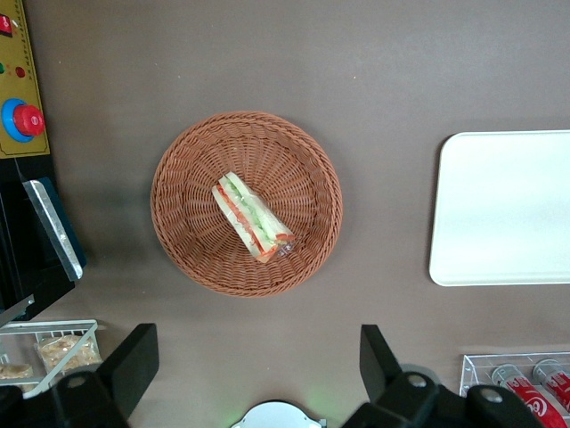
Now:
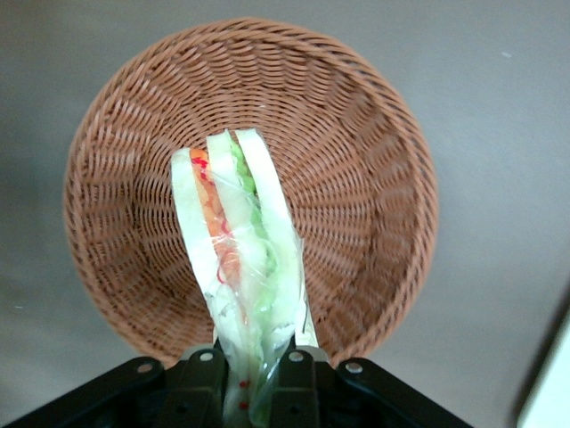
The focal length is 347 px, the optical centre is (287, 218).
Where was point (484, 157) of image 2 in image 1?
[362, 134]
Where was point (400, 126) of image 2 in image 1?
[303, 143]
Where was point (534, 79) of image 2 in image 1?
[374, 85]
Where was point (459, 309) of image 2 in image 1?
[377, 219]
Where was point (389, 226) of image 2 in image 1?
[320, 189]
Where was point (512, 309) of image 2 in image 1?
[406, 210]
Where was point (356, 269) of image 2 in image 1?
[312, 216]
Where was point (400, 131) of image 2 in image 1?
[304, 145]
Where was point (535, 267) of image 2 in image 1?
[410, 183]
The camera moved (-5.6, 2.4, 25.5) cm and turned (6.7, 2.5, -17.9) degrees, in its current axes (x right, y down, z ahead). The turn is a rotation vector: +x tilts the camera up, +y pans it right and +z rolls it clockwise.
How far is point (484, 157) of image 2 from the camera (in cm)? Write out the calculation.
Match in image 1: (362, 134)
Lens distortion: small
Without the rotation = (362, 134) rotated by (-6.7, -2.5, 17.9) degrees = (361, 200)
Disparity in x = 361 − 484 = -123 px
Pixels from centre = 361 − 287 = 74 px
Depth = (focal length × move right − pixels from centre × move ahead) ÷ disparity = (347 × (-5.6) − 74 × 25.5) ÷ (-123) = (-1943.2 − 1887) ÷ (-123) = -3830.2 ÷ (-123) = 31.1 cm
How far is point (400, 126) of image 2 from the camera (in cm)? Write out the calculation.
Match in image 1: (303, 143)
Lens distortion: small
Without the rotation = (303, 143) rotated by (-6.7, -2.5, 17.9) degrees = (304, 190)
Disparity in x = 304 − 400 = -96 px
Pixels from centre = 304 − 287 = 17 px
Depth = (focal length × move right − pixels from centre × move ahead) ÷ disparity = (347 × (-5.6) − 17 × 25.5) ÷ (-96) = (-1943.2 − 433.5) ÷ (-96) = -2376.7 ÷ (-96) = 24.8 cm
